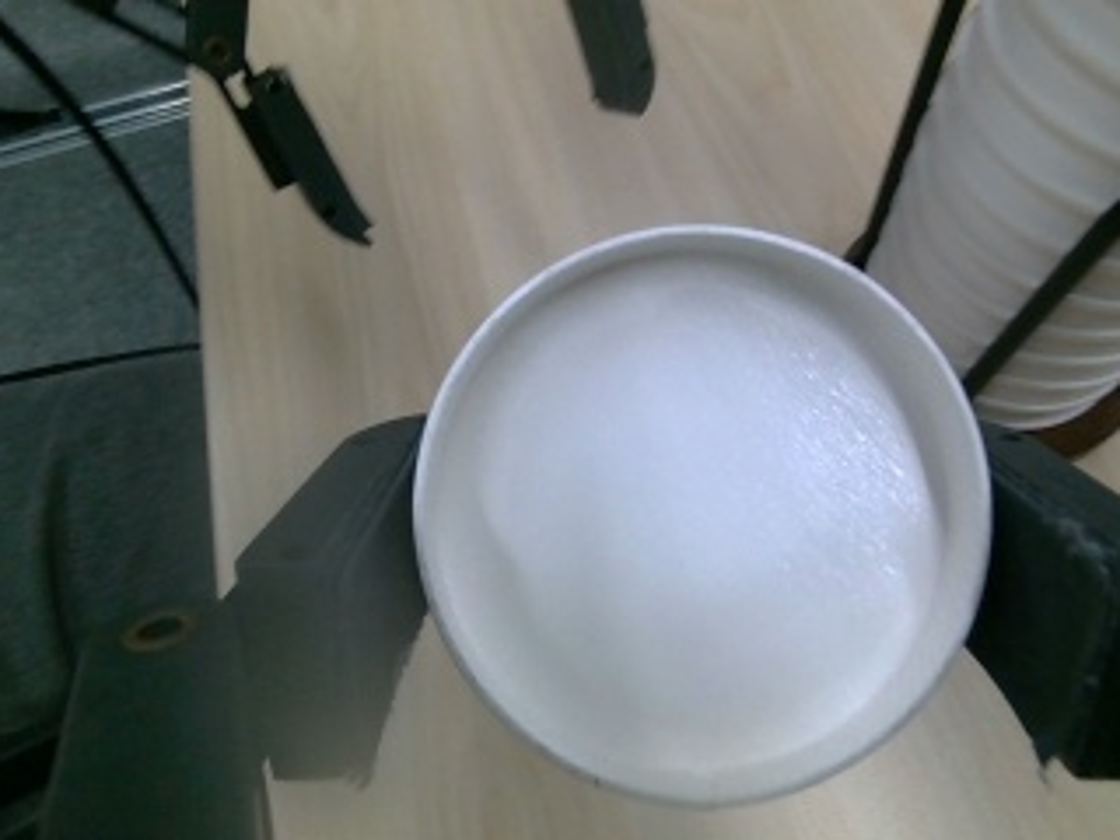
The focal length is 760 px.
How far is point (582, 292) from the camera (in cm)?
8.4
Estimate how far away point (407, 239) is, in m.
0.300
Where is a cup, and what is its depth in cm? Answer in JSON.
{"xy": [701, 509], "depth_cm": 8.6}
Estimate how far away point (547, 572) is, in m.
0.086
